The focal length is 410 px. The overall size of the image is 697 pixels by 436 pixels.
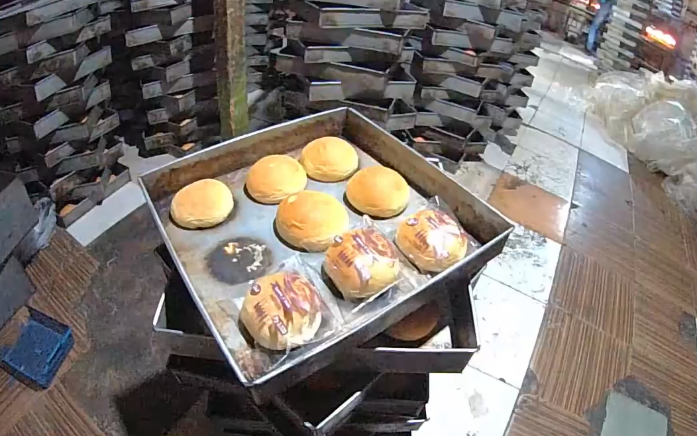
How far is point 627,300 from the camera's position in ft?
4.392

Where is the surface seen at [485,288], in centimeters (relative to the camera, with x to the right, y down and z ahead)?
(47.0, 23.8, 132.6)

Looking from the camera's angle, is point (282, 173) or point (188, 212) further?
point (282, 173)

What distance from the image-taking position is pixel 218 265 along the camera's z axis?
51.8 centimetres

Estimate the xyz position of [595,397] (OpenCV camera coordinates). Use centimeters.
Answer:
(78.5, 55.1, 102.2)

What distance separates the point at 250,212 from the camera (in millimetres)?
598

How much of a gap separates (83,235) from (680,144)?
3337 millimetres

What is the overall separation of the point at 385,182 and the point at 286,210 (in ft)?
0.500

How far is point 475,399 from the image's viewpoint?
40.43 inches

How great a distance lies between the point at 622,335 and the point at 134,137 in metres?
2.415

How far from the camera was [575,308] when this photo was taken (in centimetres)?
129.0

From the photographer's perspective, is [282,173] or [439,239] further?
[282,173]

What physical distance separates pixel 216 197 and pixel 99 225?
1192 mm

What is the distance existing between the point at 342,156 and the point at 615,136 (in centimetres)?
266.1

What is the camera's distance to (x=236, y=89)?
146.7 centimetres

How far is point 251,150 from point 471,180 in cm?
132.5

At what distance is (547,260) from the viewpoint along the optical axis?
1.479 meters

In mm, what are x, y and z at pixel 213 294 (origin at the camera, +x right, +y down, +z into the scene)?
(-168, 93, 481)

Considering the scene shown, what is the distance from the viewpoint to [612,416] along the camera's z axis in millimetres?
961

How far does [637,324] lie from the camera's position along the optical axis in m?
1.250
